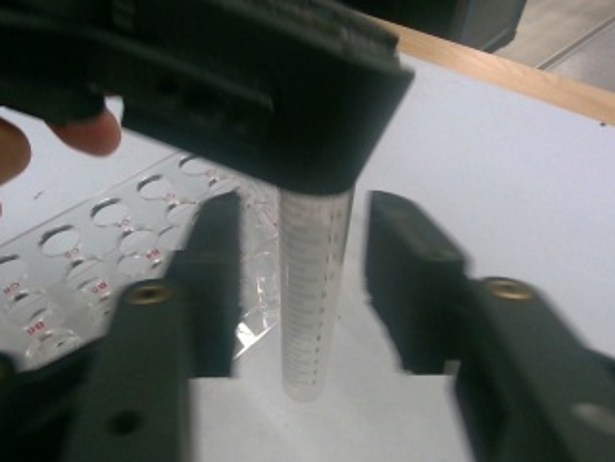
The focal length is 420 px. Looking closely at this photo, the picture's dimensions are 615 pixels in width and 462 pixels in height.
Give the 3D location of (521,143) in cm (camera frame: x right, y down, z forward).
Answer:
(16.4, -6.8, 33.5)

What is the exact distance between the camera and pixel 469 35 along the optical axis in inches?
60.64

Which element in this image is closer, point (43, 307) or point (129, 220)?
point (43, 307)

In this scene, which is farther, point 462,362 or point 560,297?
point 560,297

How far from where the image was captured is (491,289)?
0.248ft

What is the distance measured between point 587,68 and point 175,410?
7.524 feet

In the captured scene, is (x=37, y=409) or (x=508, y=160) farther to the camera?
(x=508, y=160)

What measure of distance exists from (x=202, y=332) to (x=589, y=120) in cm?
39.0

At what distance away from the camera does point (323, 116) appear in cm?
5.9

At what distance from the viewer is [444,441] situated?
186mm

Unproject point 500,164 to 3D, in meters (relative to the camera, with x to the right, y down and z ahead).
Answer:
(0.141, -0.049, 0.318)

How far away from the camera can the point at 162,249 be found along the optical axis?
6.66 inches

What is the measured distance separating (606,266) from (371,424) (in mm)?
171

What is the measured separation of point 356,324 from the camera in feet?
0.738

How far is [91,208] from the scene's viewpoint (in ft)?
0.601

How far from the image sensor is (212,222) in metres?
0.094

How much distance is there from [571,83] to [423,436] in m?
0.407
